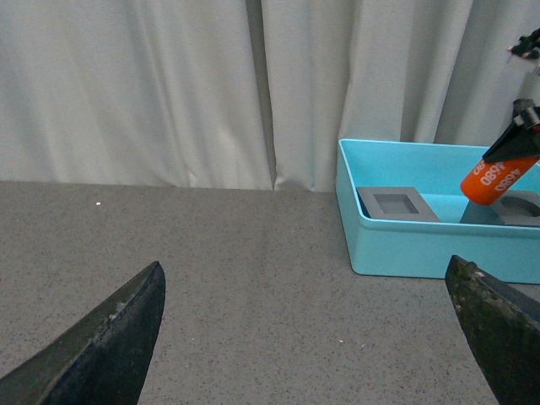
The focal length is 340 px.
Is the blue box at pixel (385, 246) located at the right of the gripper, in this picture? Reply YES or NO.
YES
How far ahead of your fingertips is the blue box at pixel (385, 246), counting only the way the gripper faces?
27.0 centimeters or so.
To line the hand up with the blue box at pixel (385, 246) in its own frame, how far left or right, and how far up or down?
Go 13.9 centimeters right and 19.3 centimeters down.
